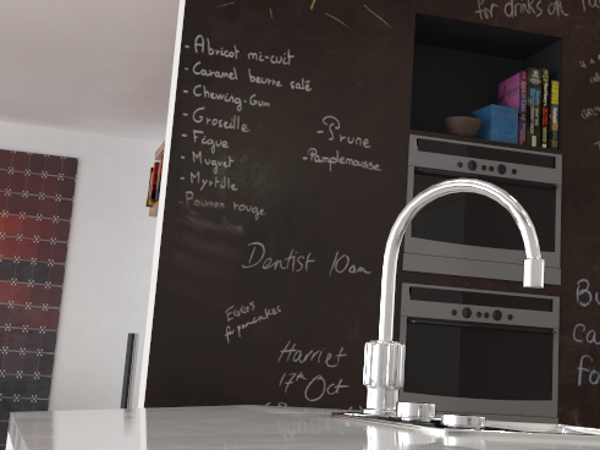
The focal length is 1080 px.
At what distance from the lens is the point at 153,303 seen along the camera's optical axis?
3.40m

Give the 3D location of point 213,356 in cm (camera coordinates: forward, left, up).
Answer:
(340, 26, -40)

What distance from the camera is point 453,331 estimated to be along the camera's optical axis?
3.62 metres

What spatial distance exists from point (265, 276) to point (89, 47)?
7.77 ft

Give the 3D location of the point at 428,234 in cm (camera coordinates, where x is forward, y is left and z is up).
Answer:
(363, -43, -3)

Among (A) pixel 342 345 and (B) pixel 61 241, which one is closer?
(A) pixel 342 345

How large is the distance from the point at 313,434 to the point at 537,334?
2444mm

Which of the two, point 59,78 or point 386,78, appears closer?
point 386,78

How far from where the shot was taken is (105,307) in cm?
729

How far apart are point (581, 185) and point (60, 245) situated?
4286mm

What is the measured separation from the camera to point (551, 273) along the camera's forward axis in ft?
12.3

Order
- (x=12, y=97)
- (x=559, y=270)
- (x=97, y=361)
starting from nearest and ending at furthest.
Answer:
(x=559, y=270) → (x=12, y=97) → (x=97, y=361)

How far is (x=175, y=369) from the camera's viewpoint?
3367 millimetres

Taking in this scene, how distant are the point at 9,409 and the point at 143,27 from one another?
3.09m

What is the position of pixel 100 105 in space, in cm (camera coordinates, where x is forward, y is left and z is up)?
(660, 120, 72)

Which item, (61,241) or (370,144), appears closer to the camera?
(370,144)

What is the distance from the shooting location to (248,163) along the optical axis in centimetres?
350

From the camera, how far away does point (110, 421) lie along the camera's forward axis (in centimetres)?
174

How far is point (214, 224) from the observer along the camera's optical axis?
11.3 feet

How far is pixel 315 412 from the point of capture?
205 centimetres

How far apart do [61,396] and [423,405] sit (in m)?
5.85

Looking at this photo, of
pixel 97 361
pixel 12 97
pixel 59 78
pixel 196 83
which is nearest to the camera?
pixel 196 83

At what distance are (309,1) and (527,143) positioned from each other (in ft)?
3.03
